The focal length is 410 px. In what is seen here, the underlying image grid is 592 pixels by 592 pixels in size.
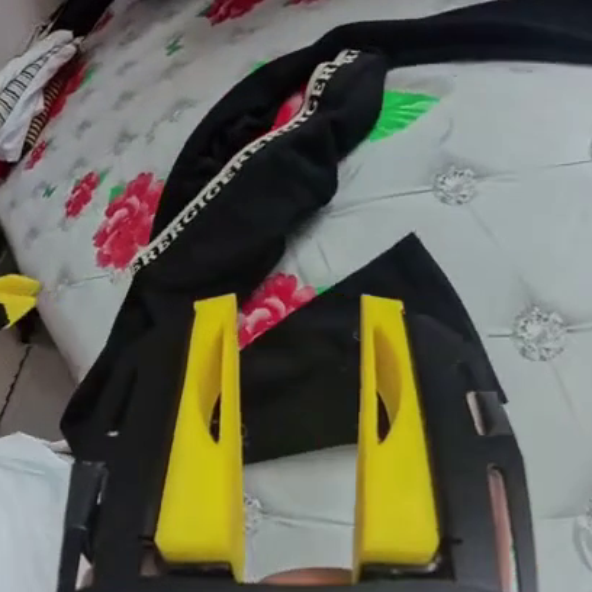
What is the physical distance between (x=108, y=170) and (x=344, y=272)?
1.596ft

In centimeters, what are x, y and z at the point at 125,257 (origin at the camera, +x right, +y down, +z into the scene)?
(-22.1, -5.1, 49.8)

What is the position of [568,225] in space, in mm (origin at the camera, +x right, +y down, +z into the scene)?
(204, -54, 265)

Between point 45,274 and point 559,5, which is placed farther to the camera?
point 45,274

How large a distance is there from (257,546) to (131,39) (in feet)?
3.446

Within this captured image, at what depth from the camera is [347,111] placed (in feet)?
1.226

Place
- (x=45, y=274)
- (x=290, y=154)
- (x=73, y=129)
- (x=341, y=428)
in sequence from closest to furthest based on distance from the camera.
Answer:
1. (x=341, y=428)
2. (x=290, y=154)
3. (x=45, y=274)
4. (x=73, y=129)

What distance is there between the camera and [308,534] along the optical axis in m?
0.270

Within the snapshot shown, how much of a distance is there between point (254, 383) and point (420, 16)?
45.7 centimetres

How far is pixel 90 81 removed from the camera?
0.850 meters

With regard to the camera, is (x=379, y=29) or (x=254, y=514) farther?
(x=379, y=29)

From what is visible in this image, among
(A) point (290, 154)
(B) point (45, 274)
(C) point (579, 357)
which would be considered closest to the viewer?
(C) point (579, 357)

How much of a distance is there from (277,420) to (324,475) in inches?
2.28

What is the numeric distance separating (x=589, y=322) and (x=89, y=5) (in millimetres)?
1611

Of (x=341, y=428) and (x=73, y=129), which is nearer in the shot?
(x=341, y=428)

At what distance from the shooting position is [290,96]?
454 millimetres

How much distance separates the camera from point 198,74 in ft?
1.936

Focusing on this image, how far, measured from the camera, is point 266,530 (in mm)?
284

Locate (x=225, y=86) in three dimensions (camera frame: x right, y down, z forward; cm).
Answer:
(-9.9, -30.1, 53.6)

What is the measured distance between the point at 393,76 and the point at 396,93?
3.0 centimetres

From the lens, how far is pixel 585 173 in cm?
26.9

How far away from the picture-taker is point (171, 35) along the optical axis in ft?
2.354

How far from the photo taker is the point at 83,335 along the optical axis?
481 mm
